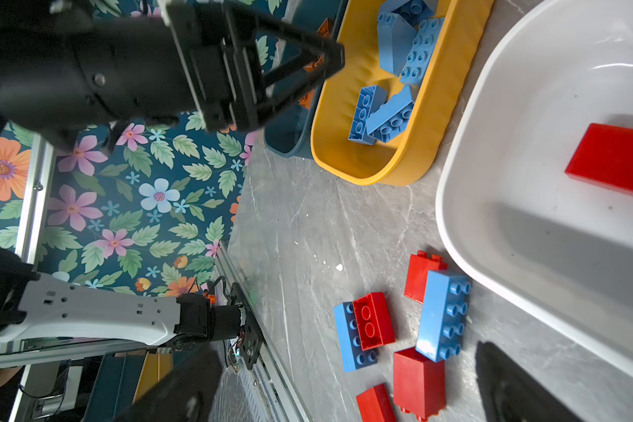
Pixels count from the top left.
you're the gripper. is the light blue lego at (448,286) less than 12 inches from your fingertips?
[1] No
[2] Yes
[2] Yes
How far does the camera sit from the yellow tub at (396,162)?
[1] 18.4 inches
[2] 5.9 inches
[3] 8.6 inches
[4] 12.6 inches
[3] 8.6 inches
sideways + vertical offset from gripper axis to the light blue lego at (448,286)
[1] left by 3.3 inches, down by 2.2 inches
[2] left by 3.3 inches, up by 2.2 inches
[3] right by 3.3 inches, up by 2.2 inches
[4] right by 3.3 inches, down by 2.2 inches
[4] right by 3.3 inches, down by 2.2 inches
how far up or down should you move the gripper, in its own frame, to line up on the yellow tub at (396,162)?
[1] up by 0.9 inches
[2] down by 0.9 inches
[1] up by 0.9 inches
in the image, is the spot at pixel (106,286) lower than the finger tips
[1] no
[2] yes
[1] no
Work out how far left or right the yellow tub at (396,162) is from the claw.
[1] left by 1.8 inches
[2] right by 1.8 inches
[2] right by 1.8 inches
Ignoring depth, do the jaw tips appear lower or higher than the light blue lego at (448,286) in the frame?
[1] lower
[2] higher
[1] lower
